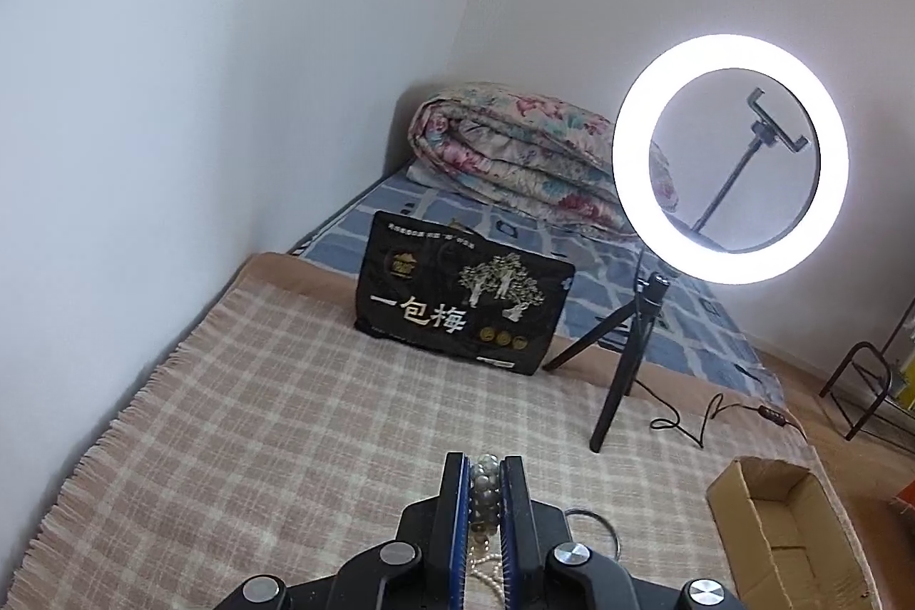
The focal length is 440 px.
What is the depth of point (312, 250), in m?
0.68
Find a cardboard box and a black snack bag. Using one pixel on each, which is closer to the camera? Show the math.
Cardboard box: at (794, 564), depth ≈ 38.9 cm
Black snack bag: at (433, 287), depth ≈ 49.0 cm
Comparison: 38.9 < 49.0
Closer to the camera: cardboard box
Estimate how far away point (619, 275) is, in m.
1.01
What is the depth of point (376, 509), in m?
0.34
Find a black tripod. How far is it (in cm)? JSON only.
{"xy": [643, 309], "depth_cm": 45.5}
